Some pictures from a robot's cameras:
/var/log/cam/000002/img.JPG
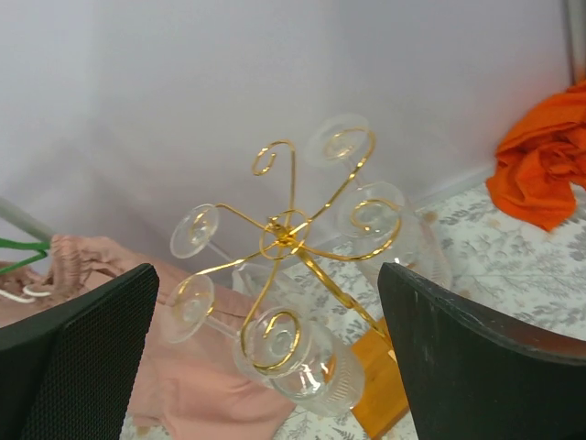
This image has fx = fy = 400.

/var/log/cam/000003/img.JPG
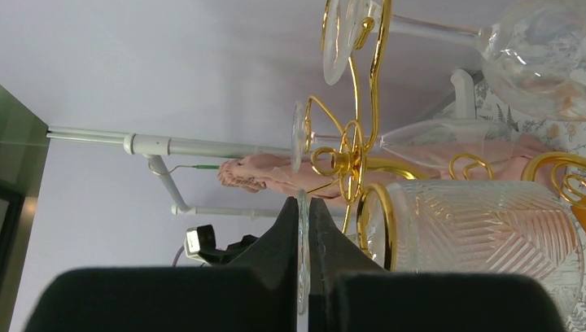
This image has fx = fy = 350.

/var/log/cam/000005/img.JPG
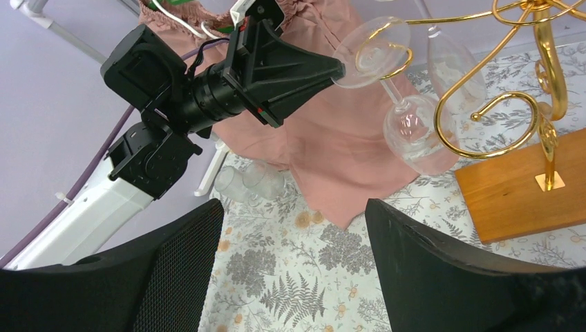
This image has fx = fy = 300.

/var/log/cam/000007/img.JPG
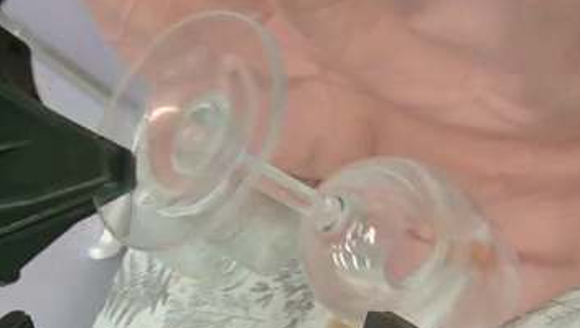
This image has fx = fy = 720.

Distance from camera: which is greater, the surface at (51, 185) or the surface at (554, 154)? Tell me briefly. The surface at (554, 154), by depth.
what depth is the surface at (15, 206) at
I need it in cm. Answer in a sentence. It's roughly 20.5 centimetres from the lens.
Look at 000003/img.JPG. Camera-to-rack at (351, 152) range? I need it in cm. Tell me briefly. Maybe 23.7 centimetres.
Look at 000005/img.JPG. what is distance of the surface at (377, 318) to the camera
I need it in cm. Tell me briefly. 47.0 centimetres, roughly.
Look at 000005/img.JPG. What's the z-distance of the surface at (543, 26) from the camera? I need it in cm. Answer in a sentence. It's about 21.8 centimetres away.
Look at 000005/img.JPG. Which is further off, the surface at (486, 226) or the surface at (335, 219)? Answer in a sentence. I'd go with the surface at (335, 219).
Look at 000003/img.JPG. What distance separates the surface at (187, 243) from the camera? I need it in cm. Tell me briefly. Somewhere near 57.7 centimetres.
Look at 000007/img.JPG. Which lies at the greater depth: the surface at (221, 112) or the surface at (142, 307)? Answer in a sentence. The surface at (142, 307) is the more distant one.
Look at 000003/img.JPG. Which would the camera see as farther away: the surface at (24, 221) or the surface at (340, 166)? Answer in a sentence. The surface at (24, 221) is deeper.
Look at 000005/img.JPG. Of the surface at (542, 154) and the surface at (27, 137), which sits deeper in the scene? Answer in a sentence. My answer is the surface at (27, 137).
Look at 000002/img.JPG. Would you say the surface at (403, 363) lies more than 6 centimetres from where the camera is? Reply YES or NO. YES
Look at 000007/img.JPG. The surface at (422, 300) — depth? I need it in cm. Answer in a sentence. Its depth is about 25.5 centimetres.
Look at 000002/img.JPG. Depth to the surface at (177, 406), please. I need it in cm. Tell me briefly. About 63.7 centimetres from the camera.
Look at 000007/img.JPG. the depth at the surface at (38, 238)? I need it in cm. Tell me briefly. 22.3 centimetres.
